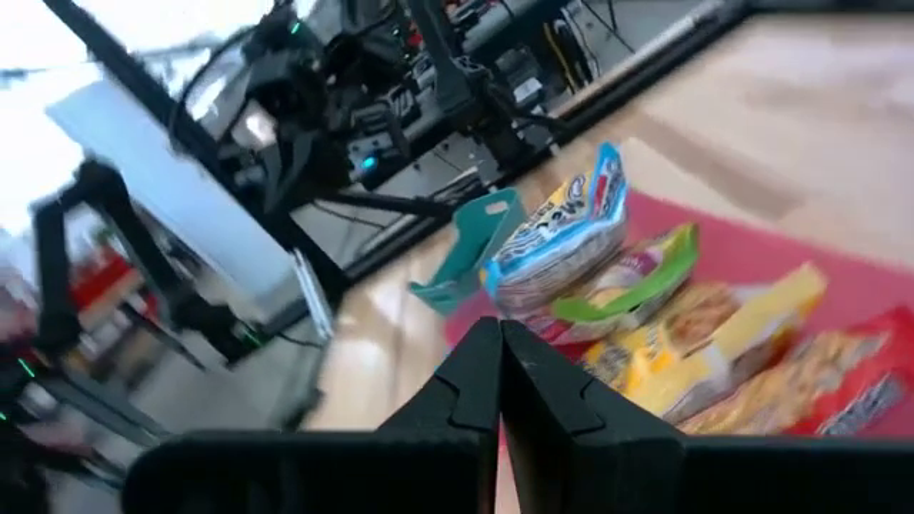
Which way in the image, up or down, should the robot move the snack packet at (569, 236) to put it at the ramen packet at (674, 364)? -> Down.
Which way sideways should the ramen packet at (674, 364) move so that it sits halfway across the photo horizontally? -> Left.
